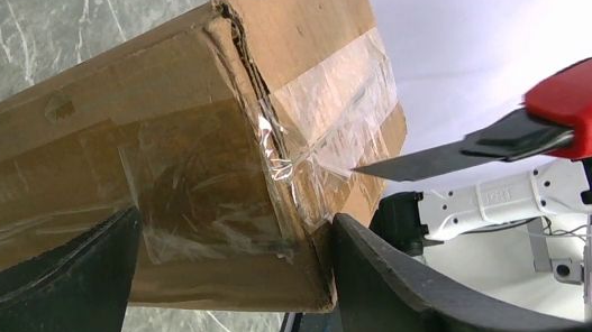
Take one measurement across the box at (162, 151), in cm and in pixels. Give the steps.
Real size ≈ 9.0 cm
Endpoints: (113, 50), (239, 309)
Apparent size = √((239 - 113)² + (309 - 50)²) = 288 px
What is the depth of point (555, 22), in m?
0.672
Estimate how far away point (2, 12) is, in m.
0.298
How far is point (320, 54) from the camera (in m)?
0.158
